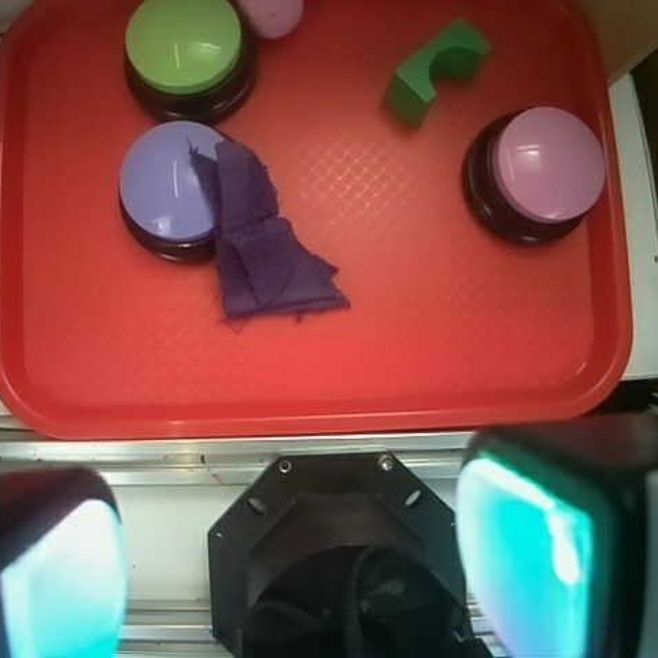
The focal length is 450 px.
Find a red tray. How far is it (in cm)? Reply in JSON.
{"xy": [431, 355], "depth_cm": 29.2}
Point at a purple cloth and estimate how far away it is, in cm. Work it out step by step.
Pixel: (265, 246)
Endpoints: (248, 147), (288, 314)
Span in pixels = √((288 - 248)² + (314 - 147)²) = 172 px
True span ≈ 10.1 cm
Distance from the camera = focal length · true span / span in pixels = 450 · 10.1 / 172 = 26.4 cm
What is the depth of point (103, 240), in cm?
29.2
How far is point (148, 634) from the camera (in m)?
0.276
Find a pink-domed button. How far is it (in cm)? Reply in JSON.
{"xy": [540, 173], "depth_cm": 26.2}
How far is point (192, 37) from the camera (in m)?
0.270
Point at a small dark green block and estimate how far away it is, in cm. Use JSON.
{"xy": [433, 69], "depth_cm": 28.3}
